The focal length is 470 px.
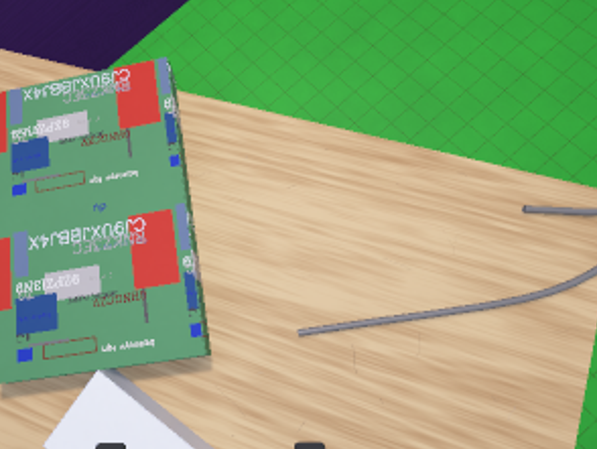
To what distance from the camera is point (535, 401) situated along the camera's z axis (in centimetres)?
30.5

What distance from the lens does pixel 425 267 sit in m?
0.32

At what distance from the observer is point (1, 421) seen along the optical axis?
276mm

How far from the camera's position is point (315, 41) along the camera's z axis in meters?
0.37

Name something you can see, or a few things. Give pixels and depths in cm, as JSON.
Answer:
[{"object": "book", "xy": [88, 226], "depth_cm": 29.2}, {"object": "block", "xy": [147, 439], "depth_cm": 25.1}]

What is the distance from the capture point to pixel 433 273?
1.060 ft

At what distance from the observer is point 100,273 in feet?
0.93

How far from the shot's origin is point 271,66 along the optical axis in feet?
1.18
